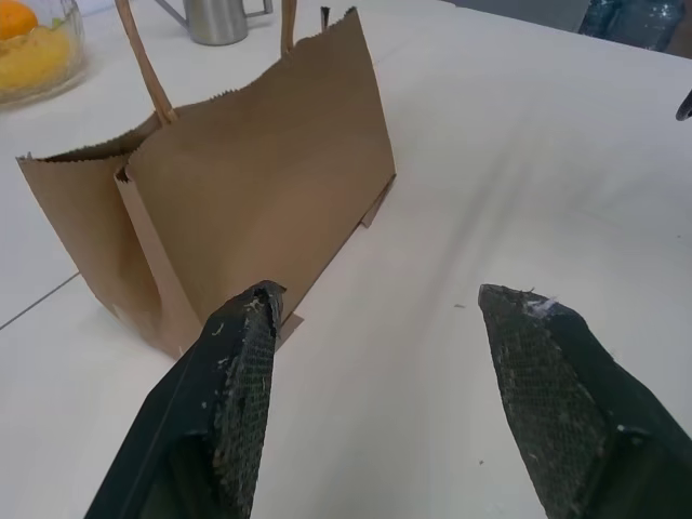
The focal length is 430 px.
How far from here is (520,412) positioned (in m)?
0.082

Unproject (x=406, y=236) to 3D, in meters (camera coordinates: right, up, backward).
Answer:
(0.044, 0.020, -0.308)

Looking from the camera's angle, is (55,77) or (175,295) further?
(55,77)

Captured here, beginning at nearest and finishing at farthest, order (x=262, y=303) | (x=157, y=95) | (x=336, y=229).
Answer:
(x=262, y=303) → (x=157, y=95) → (x=336, y=229)

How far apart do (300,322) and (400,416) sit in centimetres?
8.1

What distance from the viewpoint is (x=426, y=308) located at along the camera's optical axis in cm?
26.8

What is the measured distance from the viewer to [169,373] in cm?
6.8

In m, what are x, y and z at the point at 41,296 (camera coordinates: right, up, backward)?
(-0.195, -0.021, -0.270)

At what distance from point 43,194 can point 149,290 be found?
5.9 cm

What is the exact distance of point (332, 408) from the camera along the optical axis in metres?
0.225

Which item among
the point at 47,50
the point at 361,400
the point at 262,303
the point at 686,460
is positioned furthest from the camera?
the point at 47,50

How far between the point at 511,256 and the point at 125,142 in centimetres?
24.6

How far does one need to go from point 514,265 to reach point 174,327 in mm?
219

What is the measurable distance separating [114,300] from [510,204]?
0.923 feet

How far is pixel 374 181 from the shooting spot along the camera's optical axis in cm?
31.6

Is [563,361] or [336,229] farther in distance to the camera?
[336,229]

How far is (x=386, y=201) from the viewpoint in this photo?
1.089 feet

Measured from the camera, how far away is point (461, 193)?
340mm

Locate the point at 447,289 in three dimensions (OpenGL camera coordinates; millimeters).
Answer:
(67, -17, -278)

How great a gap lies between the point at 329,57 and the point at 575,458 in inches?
9.33

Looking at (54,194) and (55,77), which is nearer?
(54,194)

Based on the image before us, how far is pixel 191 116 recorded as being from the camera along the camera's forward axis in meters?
0.172

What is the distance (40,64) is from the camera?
41.8cm
